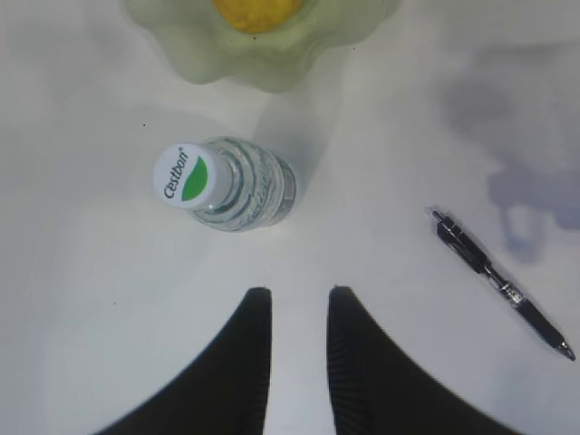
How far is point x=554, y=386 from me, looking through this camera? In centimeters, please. approximately 33.8 centimetres
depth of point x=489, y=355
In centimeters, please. approximately 34.6 centimetres
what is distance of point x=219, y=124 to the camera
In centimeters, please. approximately 38.7 centimetres
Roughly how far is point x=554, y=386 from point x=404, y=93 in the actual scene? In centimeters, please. approximately 25.0 centimetres
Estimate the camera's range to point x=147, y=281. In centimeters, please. approximately 39.7 centimetres
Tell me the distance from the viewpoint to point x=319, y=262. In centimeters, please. approximately 37.0 centimetres
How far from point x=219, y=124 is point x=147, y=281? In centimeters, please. approximately 15.3 centimetres
